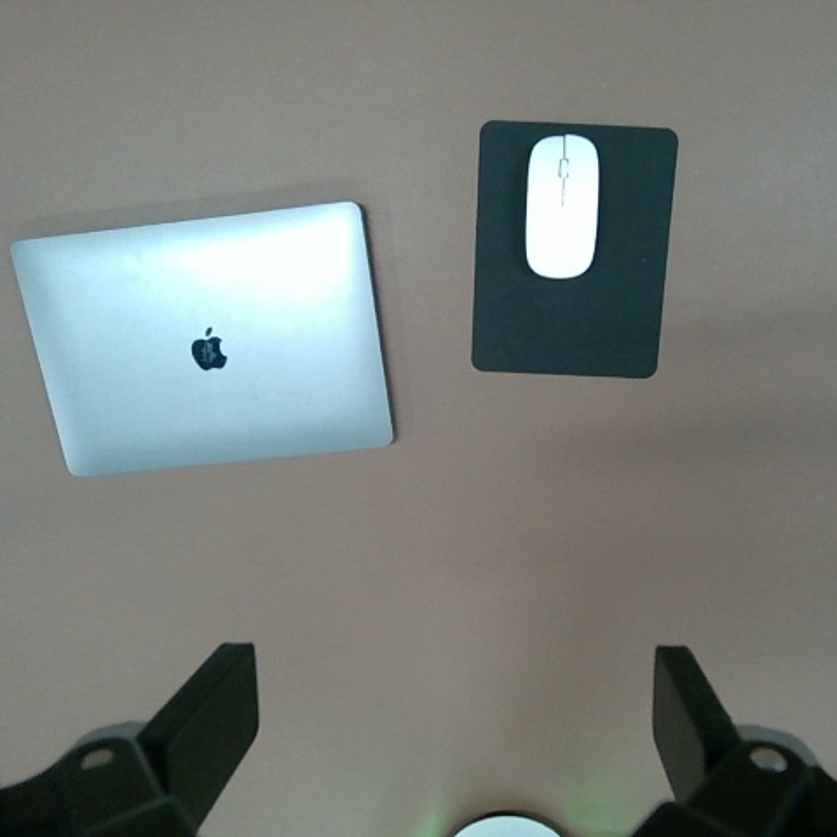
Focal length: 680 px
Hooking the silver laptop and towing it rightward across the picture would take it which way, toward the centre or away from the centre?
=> Toward the centre
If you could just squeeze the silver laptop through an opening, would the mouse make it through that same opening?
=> Yes
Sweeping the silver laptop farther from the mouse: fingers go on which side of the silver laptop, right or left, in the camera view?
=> Right
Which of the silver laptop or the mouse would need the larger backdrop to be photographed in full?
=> The silver laptop
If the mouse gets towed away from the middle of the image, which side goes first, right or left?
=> Right
